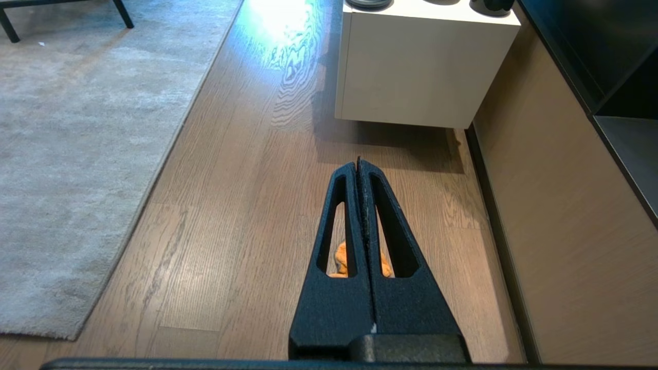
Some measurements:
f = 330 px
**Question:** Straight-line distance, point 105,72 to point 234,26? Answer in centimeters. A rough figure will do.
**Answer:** ~54 cm.

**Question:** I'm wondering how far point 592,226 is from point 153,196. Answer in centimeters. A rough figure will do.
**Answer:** ~96 cm.

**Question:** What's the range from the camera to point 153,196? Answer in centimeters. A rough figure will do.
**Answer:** ~86 cm.

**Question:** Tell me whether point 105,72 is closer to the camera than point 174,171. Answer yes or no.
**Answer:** No.

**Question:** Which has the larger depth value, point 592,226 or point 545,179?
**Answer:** Point 545,179.

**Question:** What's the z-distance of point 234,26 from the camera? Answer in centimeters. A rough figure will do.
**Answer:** ~140 cm.

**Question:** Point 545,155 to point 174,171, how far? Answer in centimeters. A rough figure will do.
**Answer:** ~91 cm.

